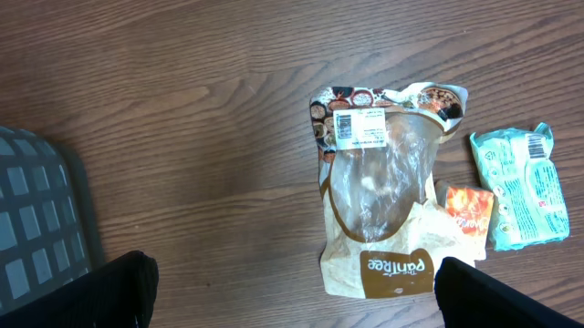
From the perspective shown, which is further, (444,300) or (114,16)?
(114,16)

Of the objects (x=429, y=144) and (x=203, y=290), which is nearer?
(x=429, y=144)

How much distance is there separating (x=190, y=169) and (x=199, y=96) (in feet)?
0.262

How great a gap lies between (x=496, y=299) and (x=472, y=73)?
30.8 cm

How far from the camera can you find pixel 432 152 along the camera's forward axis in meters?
0.283

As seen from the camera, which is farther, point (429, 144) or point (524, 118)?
point (524, 118)

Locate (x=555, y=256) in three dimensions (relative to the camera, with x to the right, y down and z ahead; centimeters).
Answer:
(28.9, 10.1, 32.3)

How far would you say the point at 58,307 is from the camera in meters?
0.060

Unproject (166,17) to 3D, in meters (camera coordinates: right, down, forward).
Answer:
(-0.135, -0.157, 0.314)

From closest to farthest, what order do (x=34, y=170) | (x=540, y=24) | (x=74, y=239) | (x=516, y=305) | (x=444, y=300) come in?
(x=516, y=305) → (x=444, y=300) → (x=34, y=170) → (x=74, y=239) → (x=540, y=24)

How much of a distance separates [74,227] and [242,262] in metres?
0.168

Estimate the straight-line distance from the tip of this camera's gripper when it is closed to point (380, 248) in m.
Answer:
0.213

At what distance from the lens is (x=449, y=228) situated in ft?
0.942

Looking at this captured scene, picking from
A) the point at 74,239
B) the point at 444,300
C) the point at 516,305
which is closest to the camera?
the point at 516,305

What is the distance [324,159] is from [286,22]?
0.150 meters

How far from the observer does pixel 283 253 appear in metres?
0.330

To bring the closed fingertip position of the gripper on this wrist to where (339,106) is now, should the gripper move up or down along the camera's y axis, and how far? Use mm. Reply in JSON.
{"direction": "up", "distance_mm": 92}

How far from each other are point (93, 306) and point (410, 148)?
267mm

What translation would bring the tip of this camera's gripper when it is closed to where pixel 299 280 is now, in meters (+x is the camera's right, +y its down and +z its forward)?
(0.008, 0.096, 0.237)

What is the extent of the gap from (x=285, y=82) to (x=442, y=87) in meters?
0.153

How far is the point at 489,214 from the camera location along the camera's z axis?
0.294m

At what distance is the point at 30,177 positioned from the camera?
0.241m

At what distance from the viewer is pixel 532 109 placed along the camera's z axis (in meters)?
0.312

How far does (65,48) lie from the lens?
0.319m

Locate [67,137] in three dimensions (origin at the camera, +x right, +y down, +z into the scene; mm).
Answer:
(-251, -31, 326)

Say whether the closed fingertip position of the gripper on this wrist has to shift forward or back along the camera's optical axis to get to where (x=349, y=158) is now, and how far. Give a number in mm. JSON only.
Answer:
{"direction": "forward", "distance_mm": 200}

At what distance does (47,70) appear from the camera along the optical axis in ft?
1.053
